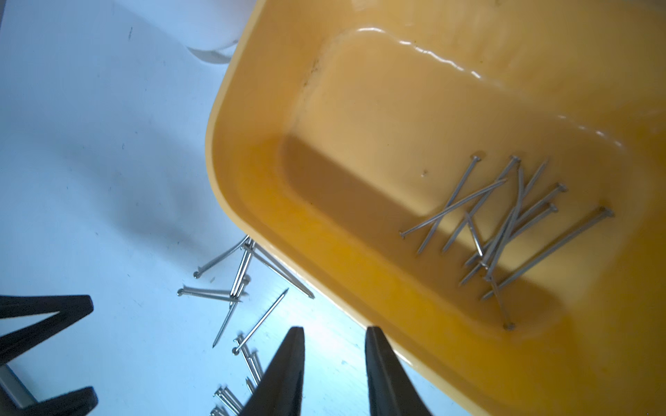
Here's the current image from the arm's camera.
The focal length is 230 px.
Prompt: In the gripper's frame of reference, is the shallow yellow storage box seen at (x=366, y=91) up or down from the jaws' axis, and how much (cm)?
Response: up 8.1 centimeters

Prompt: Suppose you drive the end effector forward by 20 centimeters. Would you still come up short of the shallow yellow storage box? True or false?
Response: false

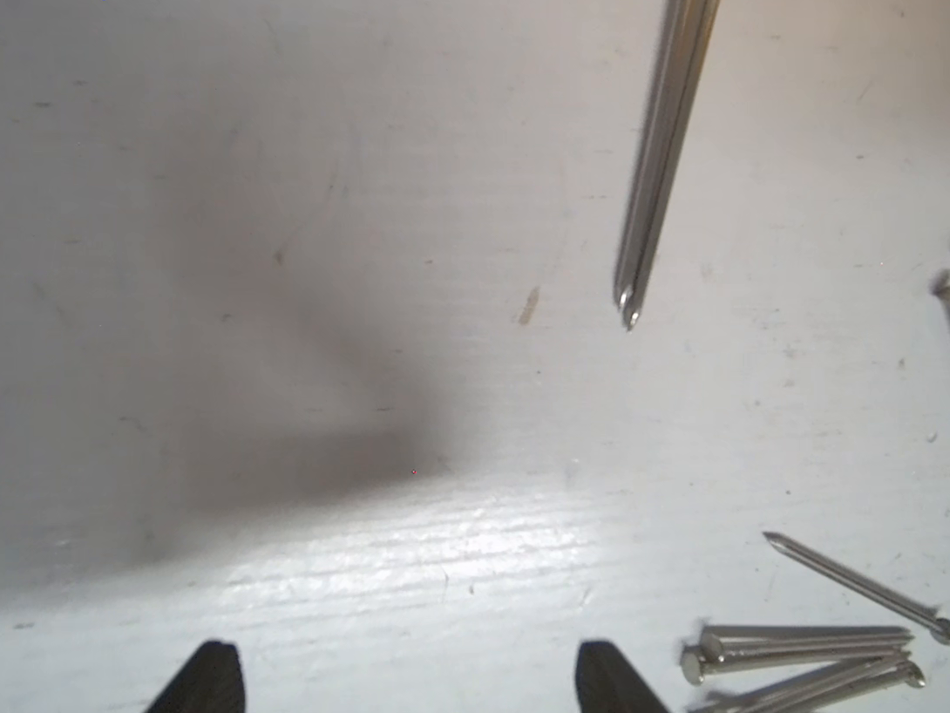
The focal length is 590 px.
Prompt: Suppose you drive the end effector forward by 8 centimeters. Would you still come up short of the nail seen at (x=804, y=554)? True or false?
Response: false

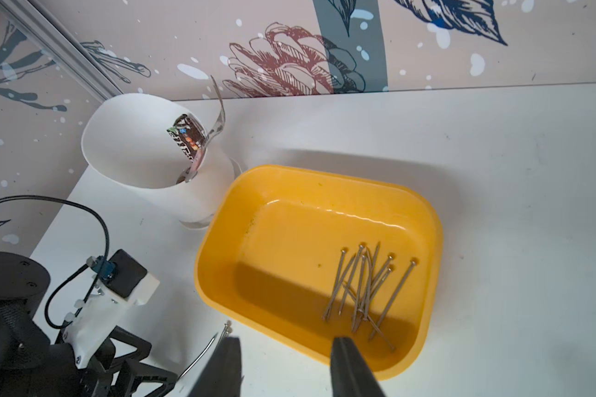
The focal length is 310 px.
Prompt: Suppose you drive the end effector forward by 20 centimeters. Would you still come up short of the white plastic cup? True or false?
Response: true

